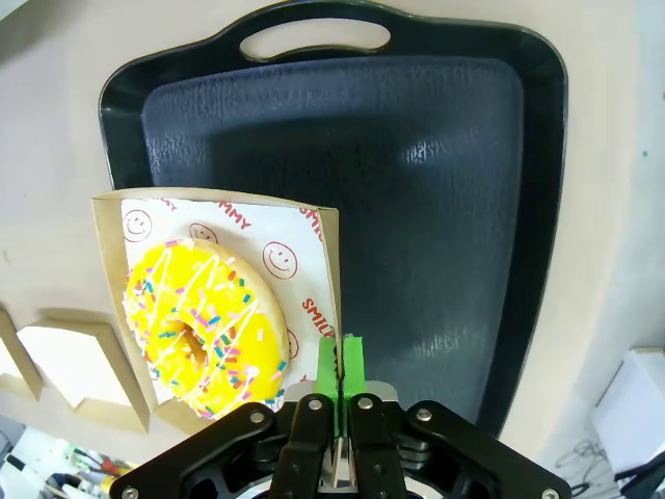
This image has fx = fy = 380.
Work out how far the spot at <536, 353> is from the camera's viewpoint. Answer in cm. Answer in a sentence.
The spot at <536, 353> sits 28.9cm from the camera.

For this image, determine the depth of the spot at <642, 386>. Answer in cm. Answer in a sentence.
From the lens, the spot at <642, 386> is about 116.9cm away.

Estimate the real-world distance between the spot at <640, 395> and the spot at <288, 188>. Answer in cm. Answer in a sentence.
The vector from the spot at <640, 395> to the spot at <288, 188> has a length of 176.2cm.

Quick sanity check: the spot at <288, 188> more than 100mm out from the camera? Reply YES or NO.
YES

